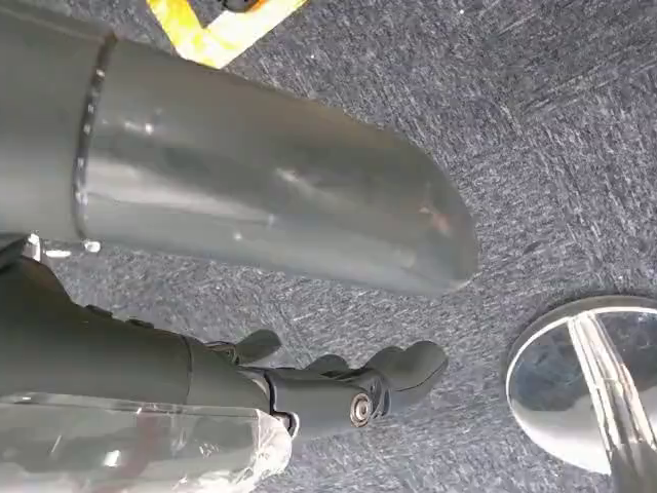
Input: Camera distance of the surface at x=492, y=303 (inches)? Format: JSON
Output: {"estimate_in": 26.9}
Input: checking depth order, the surface at x=499, y=430 or the surface at x=421, y=85 nearer the camera? Format: JSON
Output: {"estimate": "surface at x=421, y=85"}
Input: At what distance from the camera does the surface at x=608, y=385 appear (inches)? Format: JSON
Output: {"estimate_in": 23.7}
Input: Report the depth value at the surface at x=342, y=301. (in inches) Format: JSON
Output: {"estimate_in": 30.2}
Input: Quick sanity check: the surface at x=538, y=302 more than 20 inches out from the camera? Format: JSON
Output: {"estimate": true}
